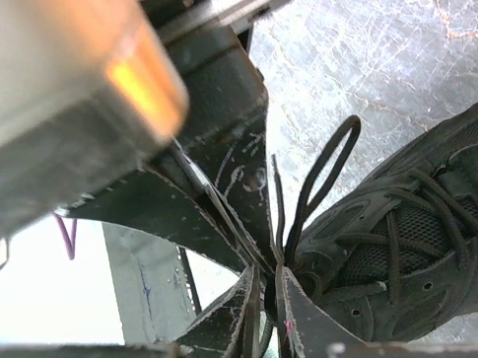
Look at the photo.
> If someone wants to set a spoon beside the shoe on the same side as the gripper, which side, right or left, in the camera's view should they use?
Left
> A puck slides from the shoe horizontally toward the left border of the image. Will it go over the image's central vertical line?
Yes
